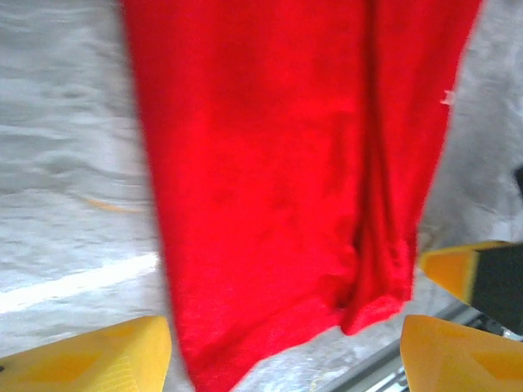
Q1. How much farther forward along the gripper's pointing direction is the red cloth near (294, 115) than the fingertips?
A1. 102mm

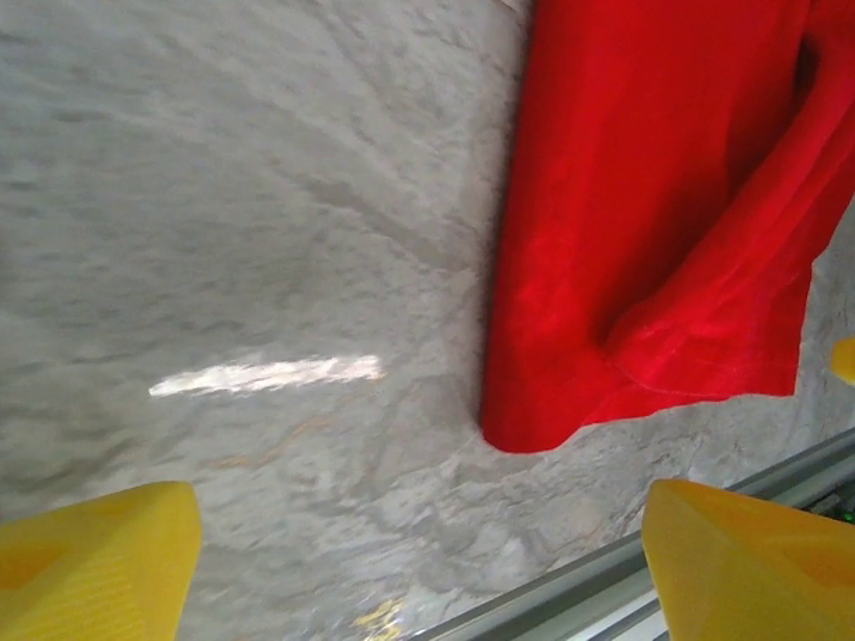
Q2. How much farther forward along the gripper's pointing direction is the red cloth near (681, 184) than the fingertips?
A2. 101mm

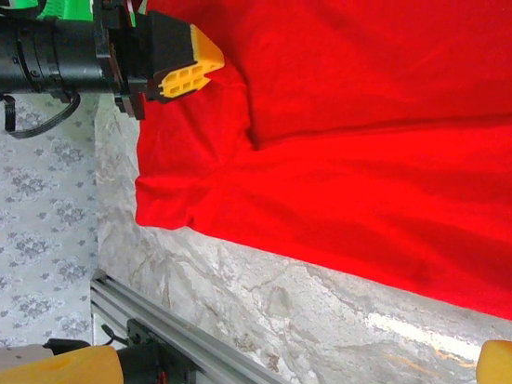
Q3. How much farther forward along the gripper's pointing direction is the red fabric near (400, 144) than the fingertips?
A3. 164mm

